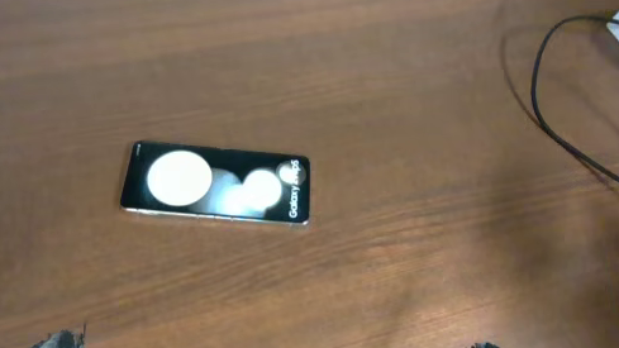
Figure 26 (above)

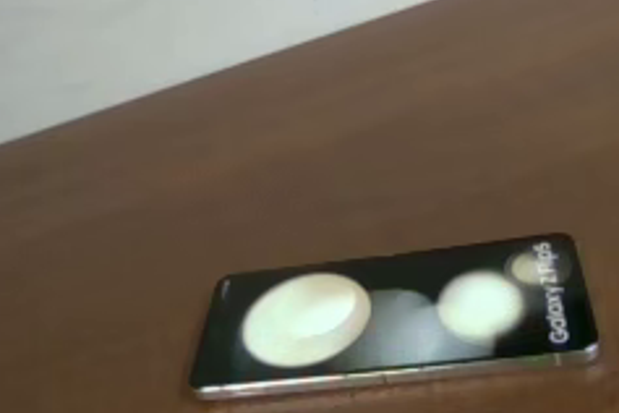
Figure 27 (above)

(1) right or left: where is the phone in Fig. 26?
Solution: left
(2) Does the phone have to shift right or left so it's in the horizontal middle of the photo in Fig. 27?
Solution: left
